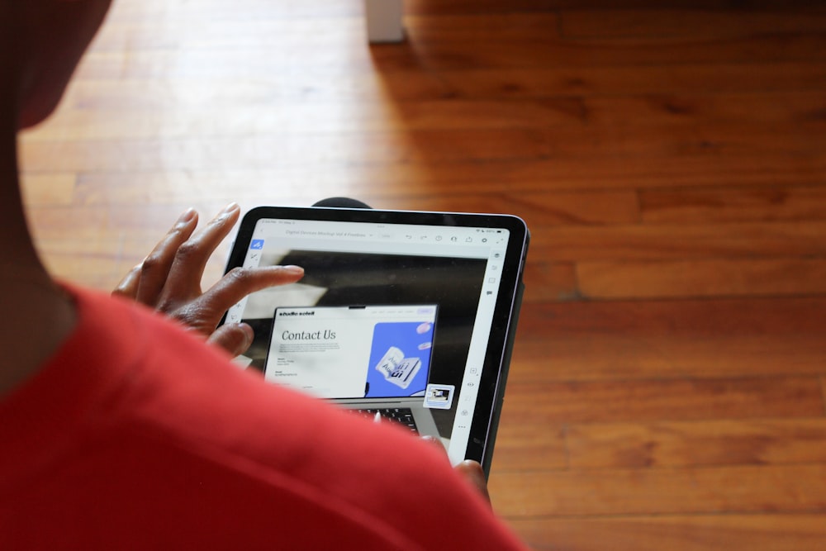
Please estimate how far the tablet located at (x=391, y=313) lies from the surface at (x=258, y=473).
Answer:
31.7 cm
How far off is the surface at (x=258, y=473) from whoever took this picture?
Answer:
46.3 cm
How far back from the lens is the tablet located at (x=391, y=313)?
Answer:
77.3 cm
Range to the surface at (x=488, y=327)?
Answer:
75.1 cm
